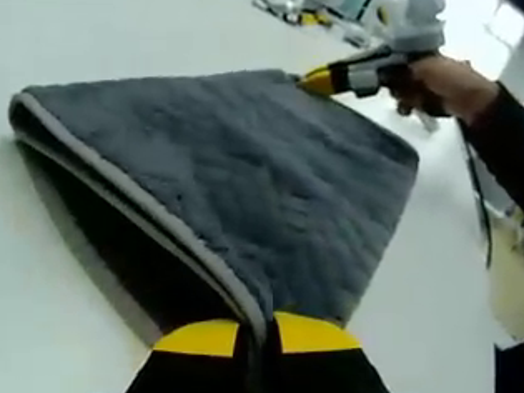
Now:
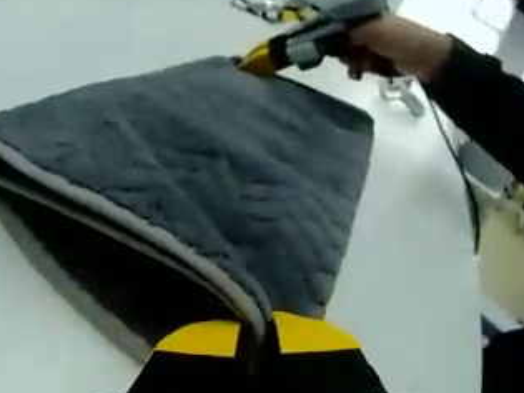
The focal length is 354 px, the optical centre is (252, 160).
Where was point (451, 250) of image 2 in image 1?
[467, 271]
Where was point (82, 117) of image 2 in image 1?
[134, 124]
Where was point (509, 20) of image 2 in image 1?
[521, 37]
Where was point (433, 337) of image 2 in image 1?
[453, 355]
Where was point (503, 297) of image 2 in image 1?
[502, 313]
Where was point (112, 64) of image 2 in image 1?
[145, 61]
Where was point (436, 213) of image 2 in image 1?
[453, 233]
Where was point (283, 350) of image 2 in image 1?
on the gripper
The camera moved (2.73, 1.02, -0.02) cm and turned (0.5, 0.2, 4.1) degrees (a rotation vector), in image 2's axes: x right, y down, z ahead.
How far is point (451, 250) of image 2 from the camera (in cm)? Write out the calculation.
In image 1: (467, 271)
Lens distortion: too large to triangulate
Estimated depth ~ 27.4 cm
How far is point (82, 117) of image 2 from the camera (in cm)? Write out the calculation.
In image 1: (134, 124)
Lens distortion: too large to triangulate
Estimated depth ~ 16.1 cm
